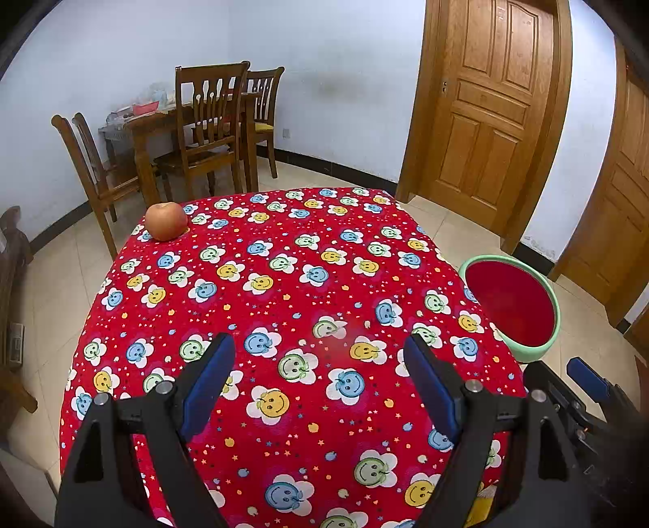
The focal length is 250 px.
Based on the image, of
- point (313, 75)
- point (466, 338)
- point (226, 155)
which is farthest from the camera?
point (313, 75)

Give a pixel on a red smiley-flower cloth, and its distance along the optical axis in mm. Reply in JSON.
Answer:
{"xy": [283, 293], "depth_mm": 298}

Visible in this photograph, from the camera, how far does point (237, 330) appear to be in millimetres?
255

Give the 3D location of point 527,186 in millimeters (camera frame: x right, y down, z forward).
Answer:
(1387, -555, 1179)

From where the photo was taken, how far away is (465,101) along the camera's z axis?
122.1 cm

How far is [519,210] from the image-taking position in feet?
4.16

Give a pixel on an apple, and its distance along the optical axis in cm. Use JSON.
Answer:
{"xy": [166, 221], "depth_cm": 34.9}

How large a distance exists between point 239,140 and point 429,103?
4.175 feet

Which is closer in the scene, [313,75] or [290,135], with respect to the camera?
[313,75]

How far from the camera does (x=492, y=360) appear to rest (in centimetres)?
23.0

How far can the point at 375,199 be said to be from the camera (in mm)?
510

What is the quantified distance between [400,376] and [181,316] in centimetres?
25.2

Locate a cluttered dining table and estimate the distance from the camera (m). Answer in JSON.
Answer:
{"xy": [141, 117], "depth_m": 0.734}

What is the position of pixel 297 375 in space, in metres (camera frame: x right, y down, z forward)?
(-0.022, 0.100, 0.219)

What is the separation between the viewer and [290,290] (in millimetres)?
301

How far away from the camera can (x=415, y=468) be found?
0.487 feet

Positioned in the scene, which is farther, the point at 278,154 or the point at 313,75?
the point at 278,154

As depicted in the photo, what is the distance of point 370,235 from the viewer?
404 mm

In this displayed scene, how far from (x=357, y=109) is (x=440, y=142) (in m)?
0.66

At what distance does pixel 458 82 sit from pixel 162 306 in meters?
1.98
